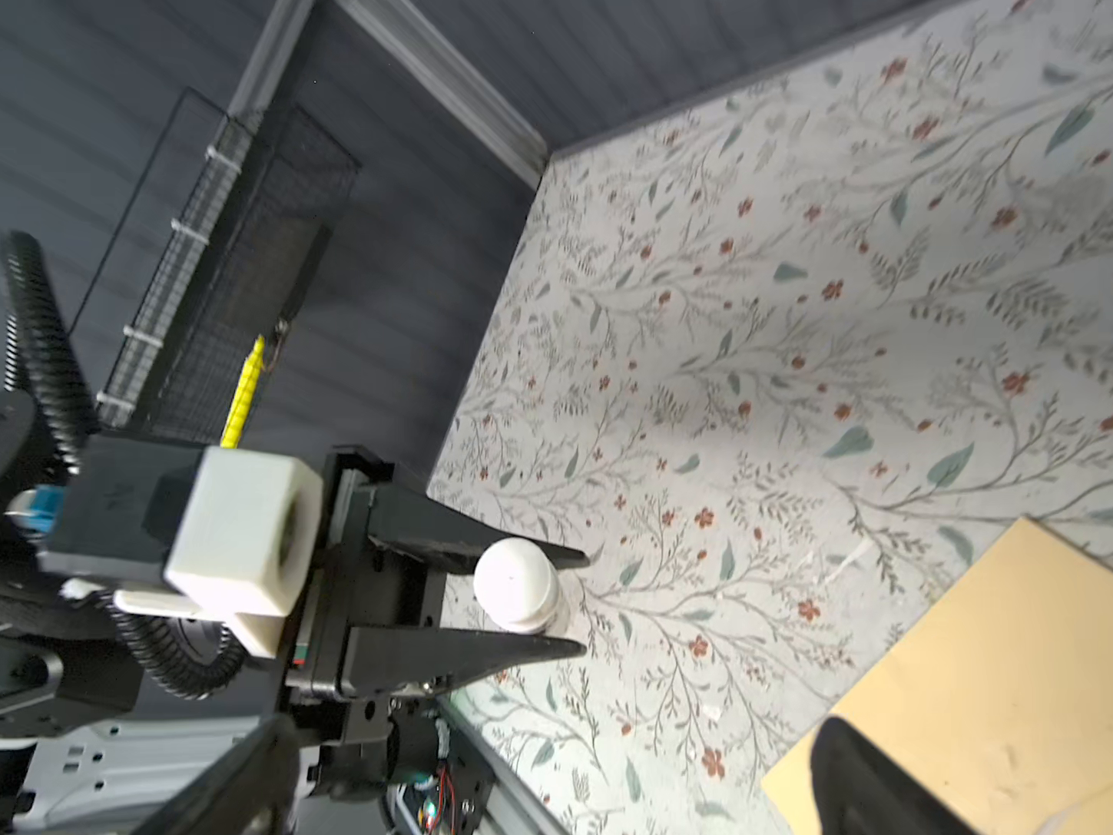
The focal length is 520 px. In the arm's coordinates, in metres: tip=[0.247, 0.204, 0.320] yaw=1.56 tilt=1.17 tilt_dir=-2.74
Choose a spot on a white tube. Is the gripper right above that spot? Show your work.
White tube: at (515, 585)
Going straight down, the gripper lands at: (925, 762)
Error right in the picture ≈ -0.037 m
Error up in the picture ≈ 0.041 m
Picture right, in the arm's axes = (cos(yaw), sin(yaw)) = (cos(1.56), sin(1.56)) = (0.011, 1.000)
Picture up, in the arm's axes = (-sin(yaw), cos(yaw)) = (-1.000, 0.011)
Move = error right × picture right + error up × picture up = -0.037 × (0.011, 1.000) + 0.041 × (-1.000, 0.011) = (-0.041, -0.037) m
Target = tip + move = (0.247, 0.204) + (-0.041, -0.037) = (0.206, 0.167) m
Length of the move = √((-0.041)² + (-0.037)²) = 0.055 m
Lined up (within 0.02 m)? 0.055 ≥ 0.02, so no
